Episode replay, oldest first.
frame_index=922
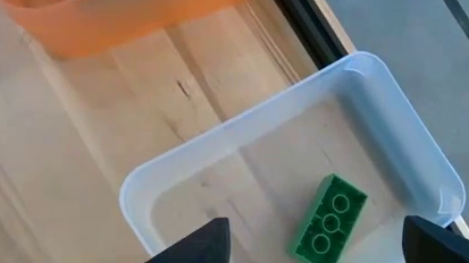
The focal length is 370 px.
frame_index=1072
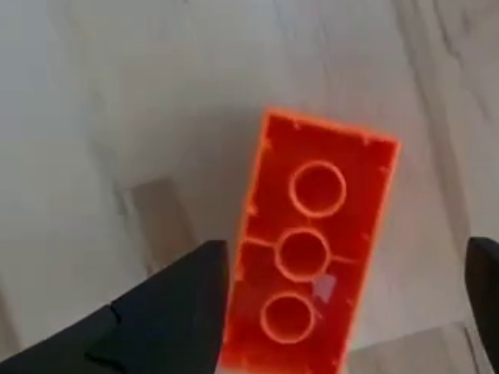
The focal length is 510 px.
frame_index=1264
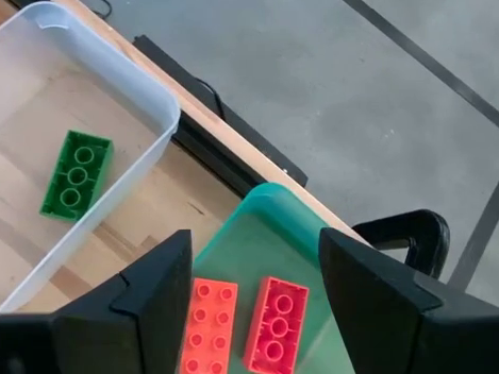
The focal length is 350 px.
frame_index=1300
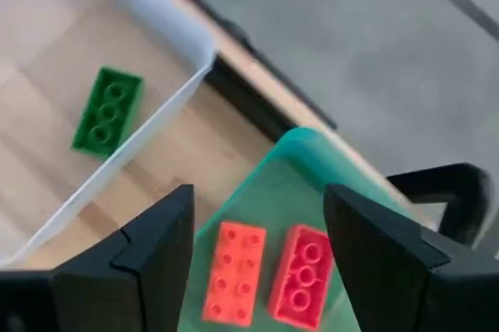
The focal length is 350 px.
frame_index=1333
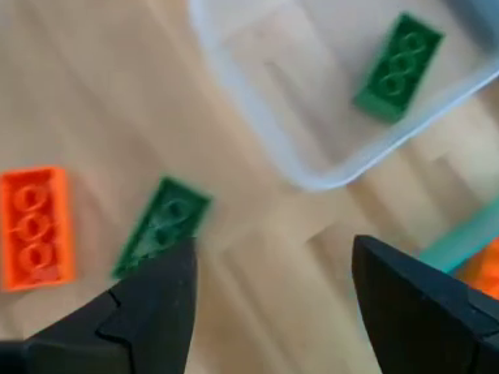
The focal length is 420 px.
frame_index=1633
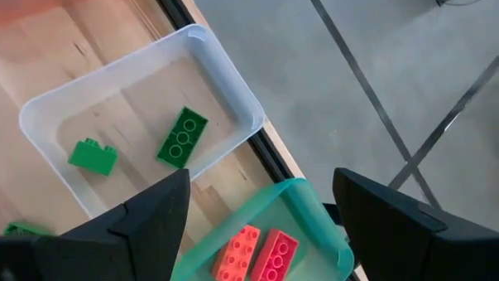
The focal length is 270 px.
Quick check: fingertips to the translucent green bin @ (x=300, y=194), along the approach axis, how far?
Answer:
173 mm
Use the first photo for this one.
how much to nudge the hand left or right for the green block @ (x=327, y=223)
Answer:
right: 19 mm
